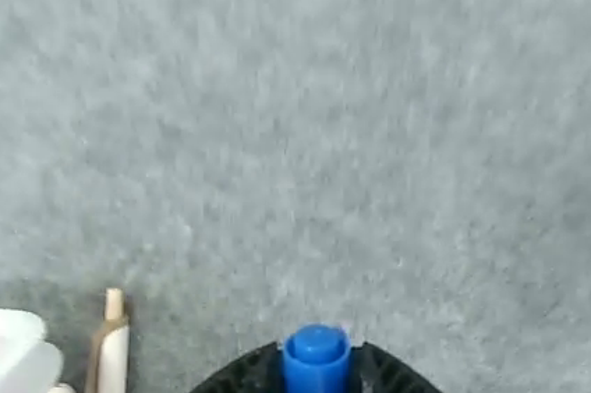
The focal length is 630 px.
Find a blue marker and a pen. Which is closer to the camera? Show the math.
Blue marker: pixel (317, 350), depth: about 12.6 cm
Pen: pixel (106, 372), depth: about 24.5 cm
Depths: 12.6 < 24.5
Closer to the camera: blue marker
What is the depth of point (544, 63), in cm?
24.2
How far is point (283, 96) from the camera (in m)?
0.239
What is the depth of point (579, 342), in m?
0.255
